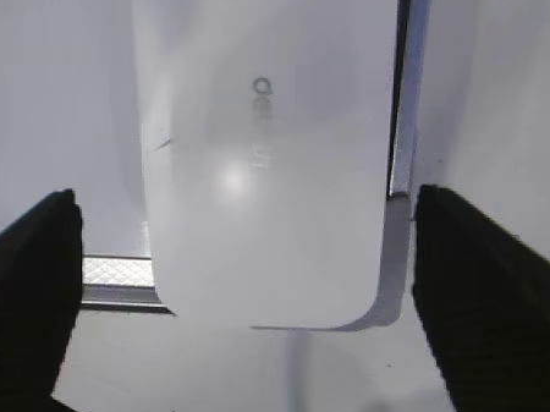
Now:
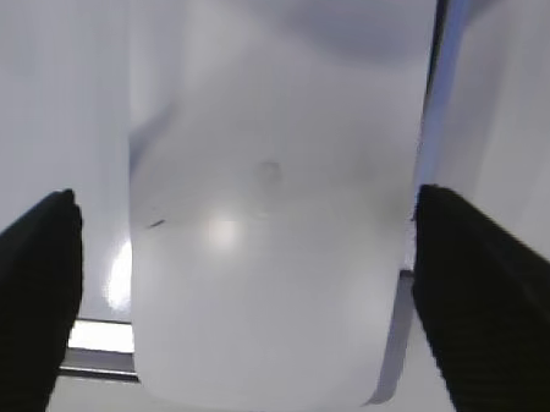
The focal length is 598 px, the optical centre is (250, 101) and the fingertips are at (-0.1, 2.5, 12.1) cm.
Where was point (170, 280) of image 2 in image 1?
[181, 200]
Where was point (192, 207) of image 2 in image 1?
[196, 129]
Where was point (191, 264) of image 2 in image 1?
[199, 184]
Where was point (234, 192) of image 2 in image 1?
[232, 114]
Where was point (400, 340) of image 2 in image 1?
[396, 264]
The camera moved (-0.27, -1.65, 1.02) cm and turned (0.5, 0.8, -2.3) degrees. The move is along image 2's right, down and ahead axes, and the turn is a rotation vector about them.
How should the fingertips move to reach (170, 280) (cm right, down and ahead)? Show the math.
Match in image 1: (181, 200)
Lens distortion: small
With the camera's turn undone = (181, 200) rotated by (-0.5, -0.8, 2.3) degrees = (168, 203)
Parallax in y = 203 - 280 = -77 px
Pixels from centre = 203 - 101 = 102 px
Depth = (focal length * move down - pixels from centre * move ahead) / parallax = (598 * (-1.65) - 102 * 1.02) / (-77) = (-986.7 - 104.04) / (-77) = -1090.74 / (-77) = 14.2 cm
Right of the camera = (x - centre x) * depth / focal length = (170 - 250) * 14.2 / 598 = -1.9 cm
Down from the camera = (y - centre y) * depth / focal length = (280 - 101) * 14.2 / 598 = 4.3 cm
Offset = (right, down, depth) - fingertips = (-1.9, 4.3, 14.2) - (-0.1, 2.5, 12.1) = (-1.8, 1.8, 2.1) cm
If I closed now, would that point be between the fingertips? no
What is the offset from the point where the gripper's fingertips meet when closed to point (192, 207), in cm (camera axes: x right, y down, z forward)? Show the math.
Match in image 1: (196, 129)
Lens distortion: small
With the camera's turn undone = (196, 129) rotated by (-0.5, -0.8, 2.3) degrees = (186, 132)
Parallax in y = 132 - 207 = -75 px
Pixels from centre = 132 - 101 = 31 px
Depth = (focal length * move down - pixels from centre * move ahead) / parallax = (598 * (-1.65) - 31 * 1.02) / (-75) = (-986.7 - 31.62) / (-75) = -1018.32 / (-75) = 13.6 cm
Right of the camera = (x - centre x) * depth / focal length = (192 - 250) * 13.6 / 598 = -1.3 cm
Down from the camera = (y - centre y) * depth / focal length = (207 - 101) * 13.6 / 598 = 2.4 cm
Offset = (right, down, depth) - fingertips = (-1.3, 2.4, 13.6) - (-0.1, 2.5, 12.1) = (-1.2, -0.1, 1.5) cm
If I closed now, would that point be between the fingertips? maybe
